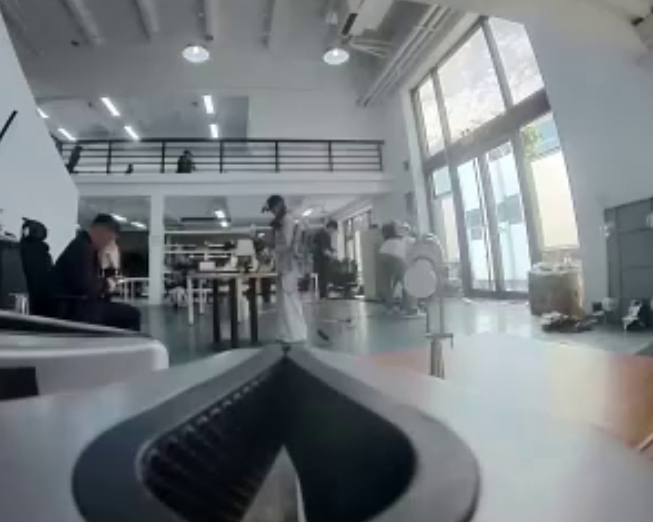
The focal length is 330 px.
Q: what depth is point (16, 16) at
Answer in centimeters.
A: 380.8 centimeters
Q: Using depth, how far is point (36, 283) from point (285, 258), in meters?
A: 2.250 meters
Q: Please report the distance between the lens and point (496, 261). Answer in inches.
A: 199.1 inches
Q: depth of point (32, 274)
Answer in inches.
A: 72.2 inches
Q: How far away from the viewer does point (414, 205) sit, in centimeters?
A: 669.1 centimeters
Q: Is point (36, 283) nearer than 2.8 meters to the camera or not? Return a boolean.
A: true
